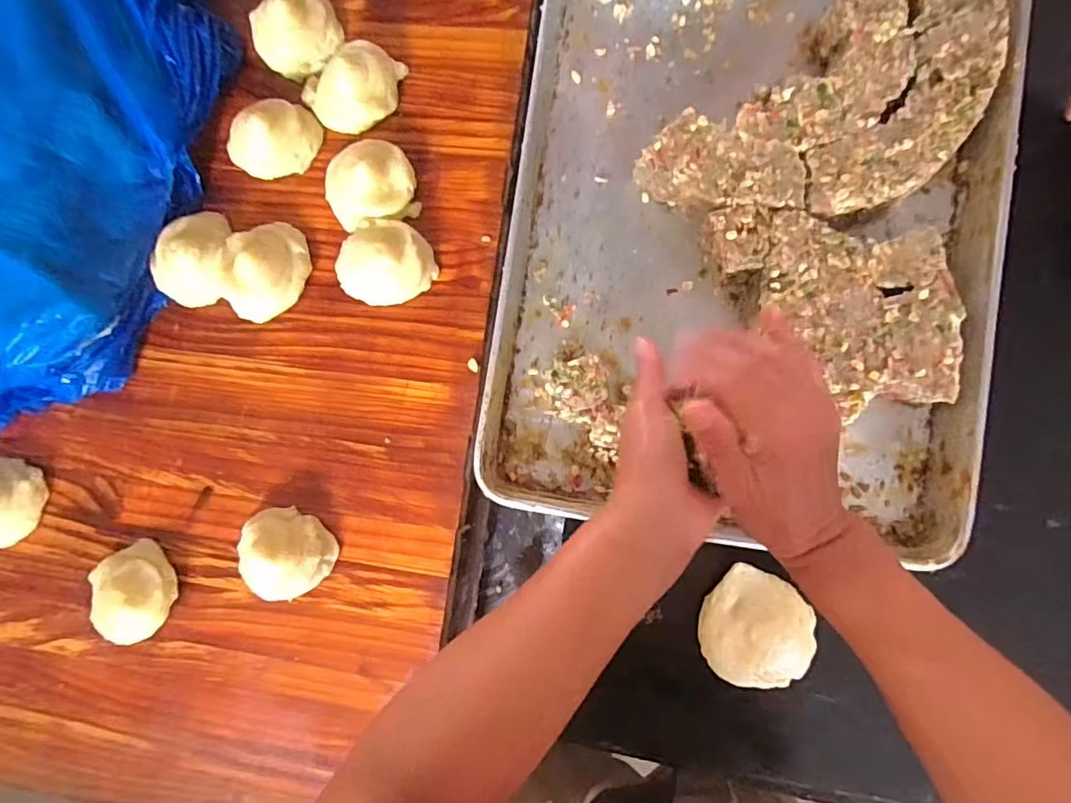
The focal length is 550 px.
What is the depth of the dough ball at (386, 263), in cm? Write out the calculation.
Edge pixels: (334, 268), (439, 269)
True size ≈ 9.4 cm
Size in the image = √((439 - 334)² + (269 - 268)²) = 105 px
Depth = focal length × true size / size in the image = 550 × 9.4 / 105 = 49.2 cm
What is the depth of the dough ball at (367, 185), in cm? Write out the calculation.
Edge pixels: (324, 185), (416, 185)
True size ≈ 8.3 cm
Size in the image = 416 - 324 = 92 px
Depth = focal length × true size / size in the image = 550 × 8.3 / 92 = 49.6 cm
